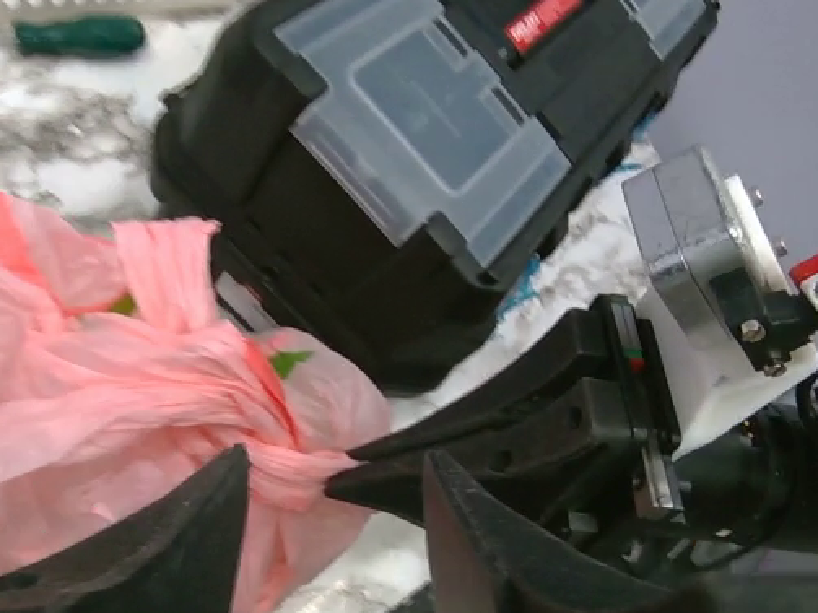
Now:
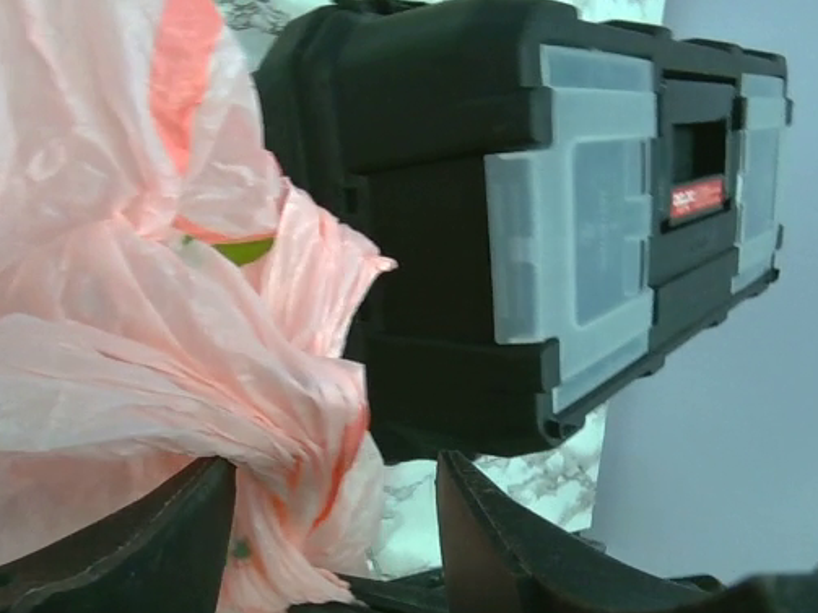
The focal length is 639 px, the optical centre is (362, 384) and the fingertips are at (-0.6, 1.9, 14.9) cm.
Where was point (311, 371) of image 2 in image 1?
[192, 341]
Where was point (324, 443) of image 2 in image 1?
[238, 377]
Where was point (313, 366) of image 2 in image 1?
[192, 338]
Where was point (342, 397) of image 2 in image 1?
[224, 344]
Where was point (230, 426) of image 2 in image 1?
[164, 397]
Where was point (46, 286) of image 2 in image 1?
[18, 393]
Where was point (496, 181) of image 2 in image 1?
[308, 141]
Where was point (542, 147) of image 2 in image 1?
[320, 95]
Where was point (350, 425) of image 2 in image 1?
[245, 357]
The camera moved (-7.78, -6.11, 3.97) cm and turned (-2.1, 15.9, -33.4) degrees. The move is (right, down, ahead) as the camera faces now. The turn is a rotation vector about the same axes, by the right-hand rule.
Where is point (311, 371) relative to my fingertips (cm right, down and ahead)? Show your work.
Match in image 1: (192, 341)
Lens distortion: small
Corrected for the turn = (192, 341) rotated by (2.1, -15.9, 33.4) degrees = (59, 161)
Shift in x = 59 - 311 = -252 px
Pixels from centre = 59 - 362 = -303 px
Depth = (focal length * move right - pixels from centre * move ahead) / shift = (639 * (-7.78) - (-303) * 3.97) / (-252) = (-4971.42 - (-1202.91)) / (-252) = -3768.51 / (-252) = 15.0 cm
Right of the camera = (x - centre x) * depth / focal length = (311 - 362) * 15.0 / 639 = -1.2 cm
Down from the camera = (y - centre y) * depth / focal length = (371 - 384) * 15.0 / 639 = -0.3 cm
Offset = (right, down, depth) - fingertips = (-1.2, -0.3, 15.0) - (-0.6, 1.9, 14.9) = (-0.6, -2.2, 0.1) cm
Between the fingers? no
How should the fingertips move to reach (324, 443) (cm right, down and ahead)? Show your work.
Match in image 1: (238, 377)
Lens distortion: small
Corrected for the turn = (238, 377) rotated by (2.1, -15.9, 33.4) degrees = (83, 225)
Shift in x = 83 - 324 = -241 px
Pixels from centre = 83 - 362 = -279 px
Depth = (focal length * move right - pixels from centre * move ahead) / shift = (639 * (-7.78) - (-279) * 3.97) / (-241) = (-4971.42 - (-1107.63)) / (-241) = -3863.79 / (-241) = 16.0 cm
Right of the camera = (x - centre x) * depth / focal length = (324 - 362) * 16.0 / 639 = -1.0 cm
Down from the camera = (y - centre y) * depth / focal length = (443 - 384) * 16.0 / 639 = 1.5 cm
Offset = (right, down, depth) - fingertips = (-1.0, 1.5, 16.0) - (-0.6, 1.9, 14.9) = (-0.4, -0.4, 1.1) cm
Between the fingers? maybe
